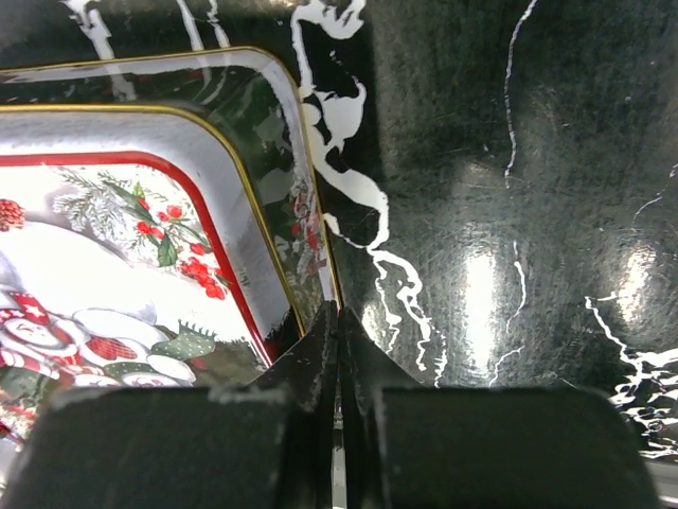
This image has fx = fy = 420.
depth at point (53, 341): 5.6 in.
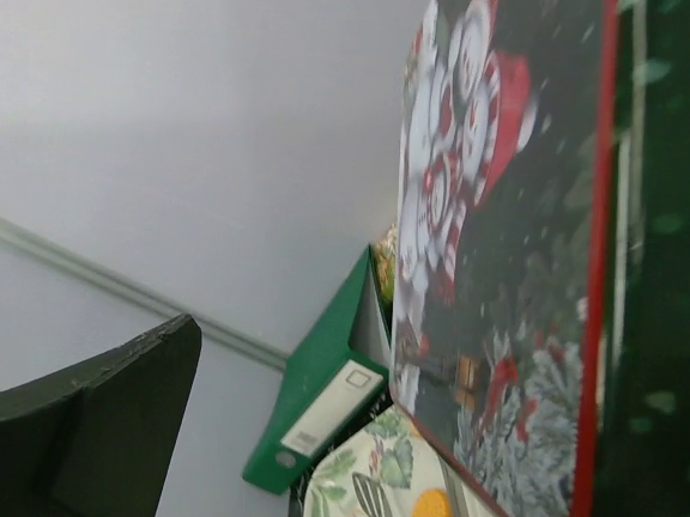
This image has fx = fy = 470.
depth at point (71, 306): 30.0 in.
